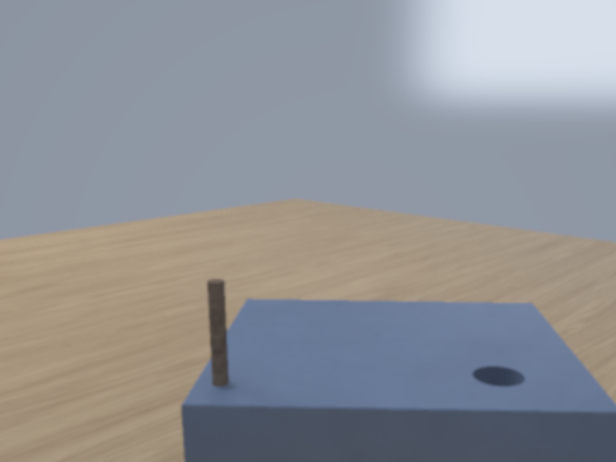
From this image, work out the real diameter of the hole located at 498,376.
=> 21 mm
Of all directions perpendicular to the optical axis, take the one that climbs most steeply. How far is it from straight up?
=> 11 degrees
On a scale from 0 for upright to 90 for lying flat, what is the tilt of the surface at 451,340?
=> 90 degrees
